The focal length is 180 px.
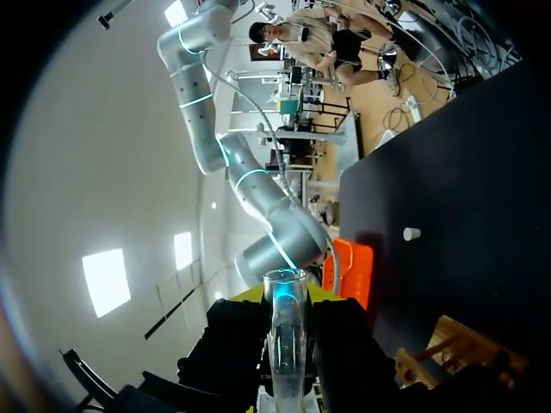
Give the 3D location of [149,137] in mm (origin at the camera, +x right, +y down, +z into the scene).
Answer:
(-1749, -1014, 1726)

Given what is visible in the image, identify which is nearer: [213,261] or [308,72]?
[308,72]

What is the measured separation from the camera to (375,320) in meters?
0.348

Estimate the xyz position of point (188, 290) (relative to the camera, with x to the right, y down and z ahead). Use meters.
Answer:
(-1.796, 1.399, 2.867)

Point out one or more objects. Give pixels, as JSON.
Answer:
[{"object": "test tube", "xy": [286, 340]}]

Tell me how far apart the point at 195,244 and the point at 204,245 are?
250 millimetres

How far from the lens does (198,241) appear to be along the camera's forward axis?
3.590 metres

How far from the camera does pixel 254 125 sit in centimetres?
537.3

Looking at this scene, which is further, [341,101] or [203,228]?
[203,228]

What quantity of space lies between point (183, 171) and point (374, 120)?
3.042 m

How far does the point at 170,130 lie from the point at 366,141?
276.2 cm

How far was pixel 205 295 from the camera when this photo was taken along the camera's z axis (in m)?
3.525

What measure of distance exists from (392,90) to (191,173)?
3478 millimetres

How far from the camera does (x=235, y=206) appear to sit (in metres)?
5.246

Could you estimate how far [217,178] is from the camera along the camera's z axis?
4.539 meters

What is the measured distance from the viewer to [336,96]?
2.627 meters

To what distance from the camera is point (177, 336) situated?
6.999 feet

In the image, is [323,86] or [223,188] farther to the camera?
[223,188]
